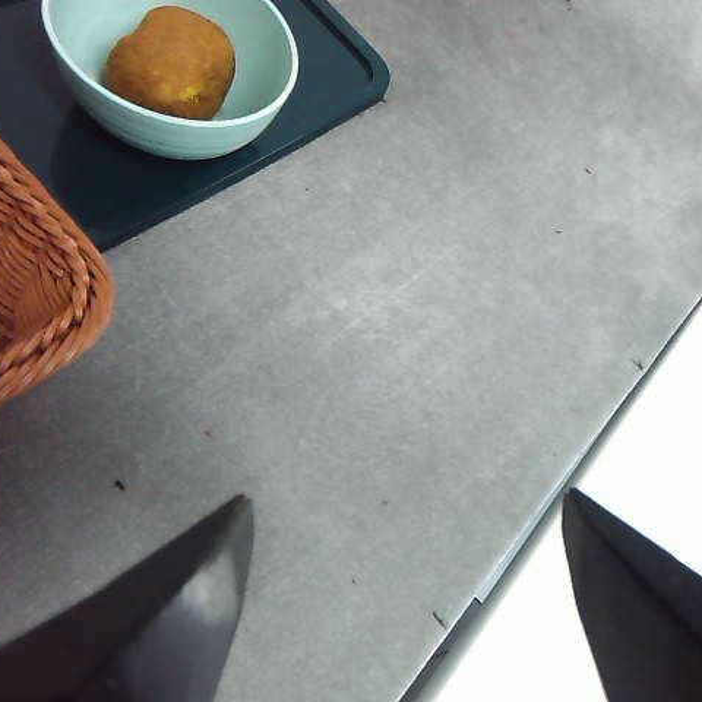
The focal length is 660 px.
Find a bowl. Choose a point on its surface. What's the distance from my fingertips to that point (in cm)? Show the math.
Where the fingertips would meet: pixel (415, 511), depth ~ 12.3 cm
Bowl: pixel (275, 81), depth ~ 36.2 cm
Forward = object depth - fingertip depth = 36.2 - 12.3 = 23.9 cm
Right of the fingertips ~ -7.4 cm
Down from the fingertips ~ -17.7 cm
Straight-line distance = sqrt(forward**2 + right**2 + down**2) = sqrt(23.9**2 + (-7.4)**2 + (-17.7)**2) = 30.6 cm
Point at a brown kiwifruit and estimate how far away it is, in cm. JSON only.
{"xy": [171, 60], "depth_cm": 33.2}
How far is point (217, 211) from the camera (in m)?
0.365
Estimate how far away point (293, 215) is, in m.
0.384
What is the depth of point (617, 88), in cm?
56.8
